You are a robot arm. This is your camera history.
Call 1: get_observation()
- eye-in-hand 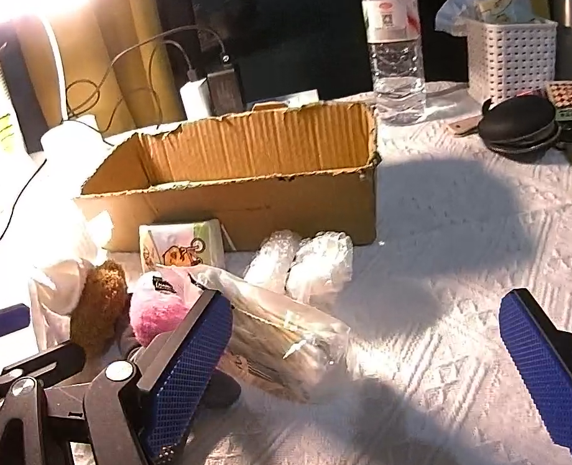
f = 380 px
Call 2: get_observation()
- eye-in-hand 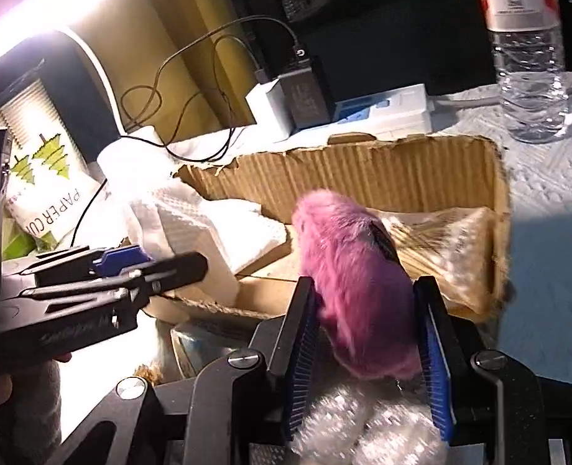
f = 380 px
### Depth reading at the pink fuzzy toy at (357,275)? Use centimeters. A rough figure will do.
11 cm.

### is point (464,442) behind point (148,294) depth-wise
Nope.

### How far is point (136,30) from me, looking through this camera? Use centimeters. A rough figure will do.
51 cm.

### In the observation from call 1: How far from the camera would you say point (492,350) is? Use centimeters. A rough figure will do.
18 cm.

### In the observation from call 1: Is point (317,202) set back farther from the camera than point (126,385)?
Yep.

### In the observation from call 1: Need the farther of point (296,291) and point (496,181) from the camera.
Point (496,181).

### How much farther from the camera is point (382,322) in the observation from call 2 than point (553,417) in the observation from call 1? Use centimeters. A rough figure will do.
3 cm.

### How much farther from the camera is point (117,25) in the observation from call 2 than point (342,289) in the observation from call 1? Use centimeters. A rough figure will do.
25 cm.

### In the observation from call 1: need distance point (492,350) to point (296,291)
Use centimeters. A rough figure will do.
12 cm.

